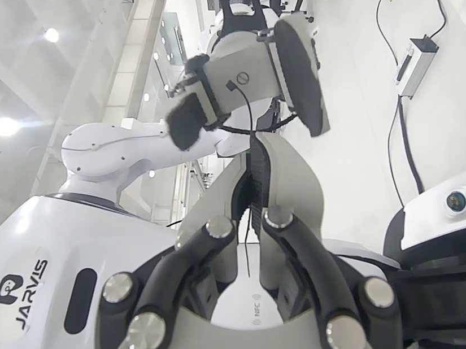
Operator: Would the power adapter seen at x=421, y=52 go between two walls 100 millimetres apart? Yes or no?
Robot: No
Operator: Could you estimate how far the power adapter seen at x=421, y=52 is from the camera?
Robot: Roughly 1153 millimetres
